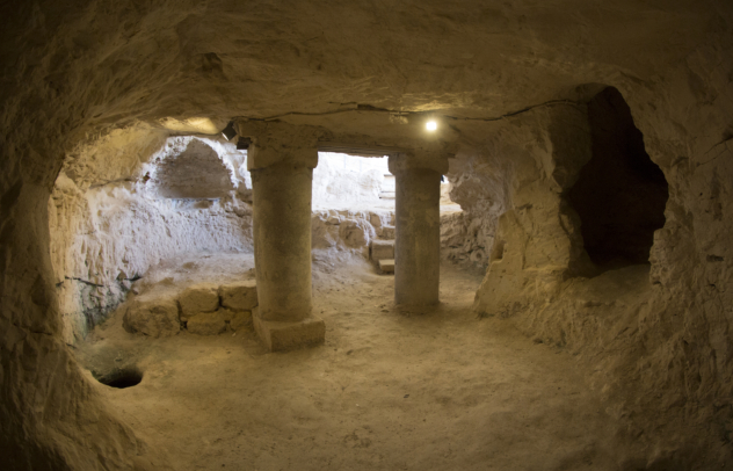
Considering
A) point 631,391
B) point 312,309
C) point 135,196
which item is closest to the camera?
point 631,391

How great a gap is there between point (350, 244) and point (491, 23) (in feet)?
23.1

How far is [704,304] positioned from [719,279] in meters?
0.24

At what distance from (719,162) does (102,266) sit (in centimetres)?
720

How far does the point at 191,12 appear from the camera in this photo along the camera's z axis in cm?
249

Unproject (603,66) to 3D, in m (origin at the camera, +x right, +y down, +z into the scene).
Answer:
(1.85, -1.31, 3.12)

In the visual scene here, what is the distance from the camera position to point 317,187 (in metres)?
12.6

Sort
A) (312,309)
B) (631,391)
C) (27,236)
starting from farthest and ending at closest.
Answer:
1. (312,309)
2. (631,391)
3. (27,236)

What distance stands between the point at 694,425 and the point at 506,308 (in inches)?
108

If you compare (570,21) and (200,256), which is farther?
(200,256)

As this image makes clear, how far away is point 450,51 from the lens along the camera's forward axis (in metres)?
3.08

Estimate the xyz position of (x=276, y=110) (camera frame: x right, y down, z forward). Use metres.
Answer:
(-0.99, -1.37, 4.47)

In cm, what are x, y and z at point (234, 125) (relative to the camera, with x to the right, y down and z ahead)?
(-157, -131, 488)

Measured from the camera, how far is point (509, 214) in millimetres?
5703

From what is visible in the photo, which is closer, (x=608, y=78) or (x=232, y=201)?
(x=608, y=78)

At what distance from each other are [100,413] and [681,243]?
172 inches

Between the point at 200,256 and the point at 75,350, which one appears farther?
the point at 200,256

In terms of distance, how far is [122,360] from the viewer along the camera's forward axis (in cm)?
496

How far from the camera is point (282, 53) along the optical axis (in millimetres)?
3114

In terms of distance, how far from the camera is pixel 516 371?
160 inches

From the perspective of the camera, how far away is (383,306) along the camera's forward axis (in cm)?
647

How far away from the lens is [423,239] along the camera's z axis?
20.0 ft

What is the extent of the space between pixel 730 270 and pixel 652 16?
1.72 metres
